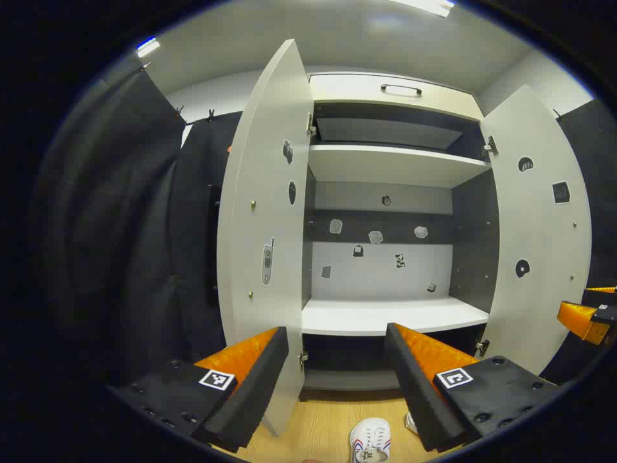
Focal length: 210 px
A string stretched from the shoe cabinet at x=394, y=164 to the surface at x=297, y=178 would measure 277 mm.
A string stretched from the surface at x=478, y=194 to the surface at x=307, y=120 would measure 482 mm.
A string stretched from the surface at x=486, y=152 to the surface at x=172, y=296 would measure 1269 mm.
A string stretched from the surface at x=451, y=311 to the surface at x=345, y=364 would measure 329 mm.
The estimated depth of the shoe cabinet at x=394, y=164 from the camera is 463 mm.
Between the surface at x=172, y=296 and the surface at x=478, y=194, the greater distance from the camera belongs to the surface at x=172, y=296.
